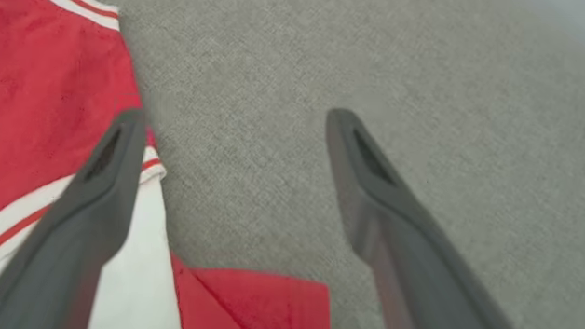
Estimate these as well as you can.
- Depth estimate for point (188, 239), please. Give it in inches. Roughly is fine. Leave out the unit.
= 9
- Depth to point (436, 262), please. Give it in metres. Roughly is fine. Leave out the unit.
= 0.08
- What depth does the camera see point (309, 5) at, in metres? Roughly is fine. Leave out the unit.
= 0.28
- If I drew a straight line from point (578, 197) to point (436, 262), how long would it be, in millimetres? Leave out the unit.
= 266
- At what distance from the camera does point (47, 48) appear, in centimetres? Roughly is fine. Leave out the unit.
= 21
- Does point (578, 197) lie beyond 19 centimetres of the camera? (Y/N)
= Y
